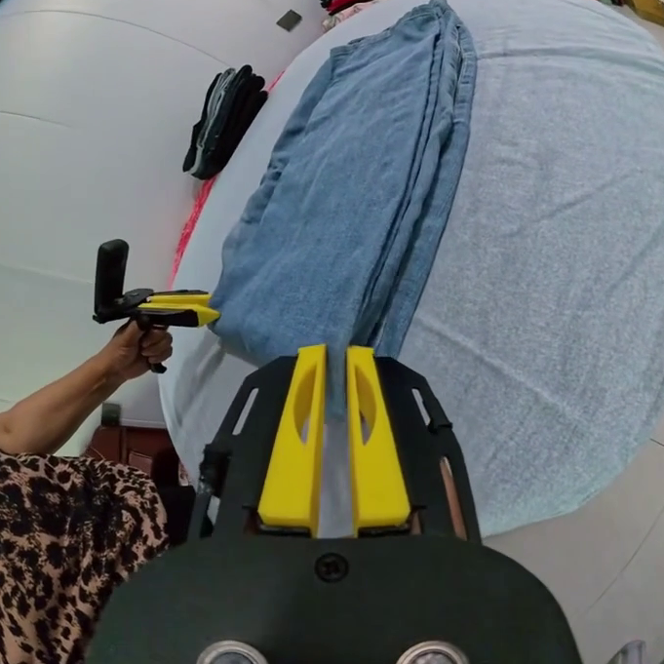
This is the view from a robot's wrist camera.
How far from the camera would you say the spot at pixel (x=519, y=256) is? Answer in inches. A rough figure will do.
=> 6 inches
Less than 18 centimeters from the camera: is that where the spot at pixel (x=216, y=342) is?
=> no
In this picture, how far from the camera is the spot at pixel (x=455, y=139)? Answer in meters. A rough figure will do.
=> 0.18 meters
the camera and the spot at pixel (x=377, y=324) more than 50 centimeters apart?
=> no
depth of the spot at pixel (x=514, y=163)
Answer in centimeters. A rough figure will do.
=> 15 centimeters
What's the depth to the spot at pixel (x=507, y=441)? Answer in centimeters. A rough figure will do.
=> 12 centimeters
